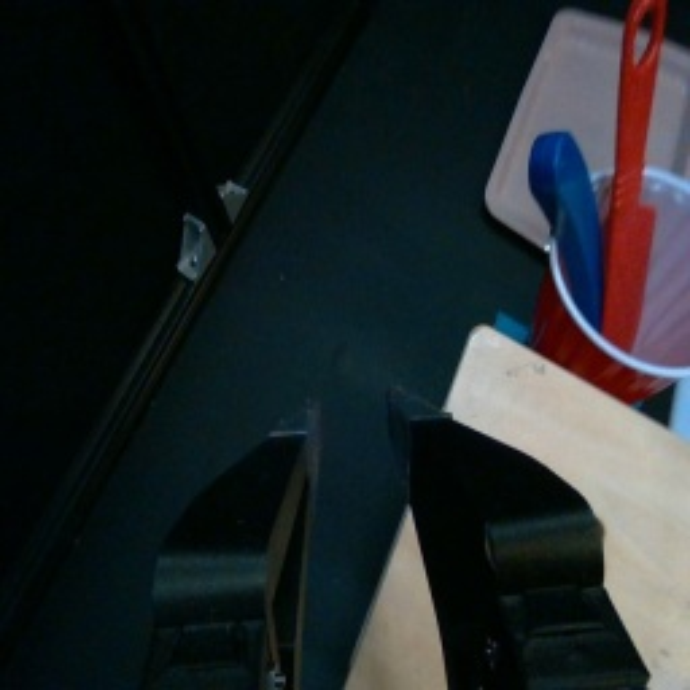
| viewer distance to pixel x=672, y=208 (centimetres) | 22.4 |
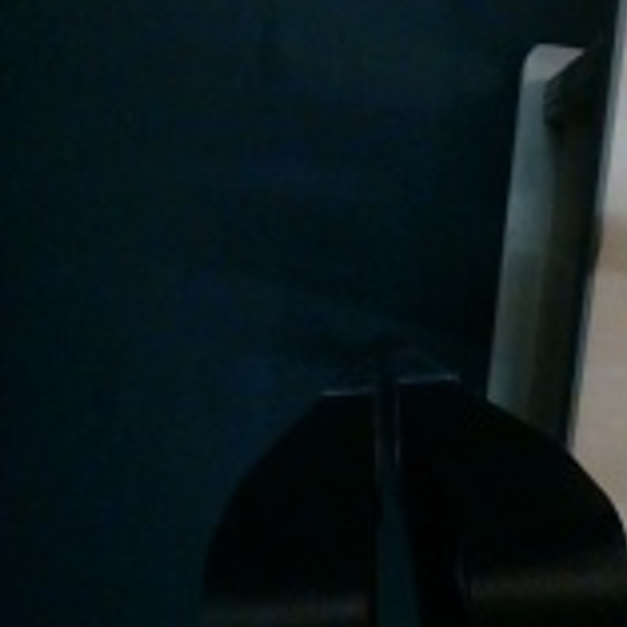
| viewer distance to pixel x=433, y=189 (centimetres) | 21.8 |
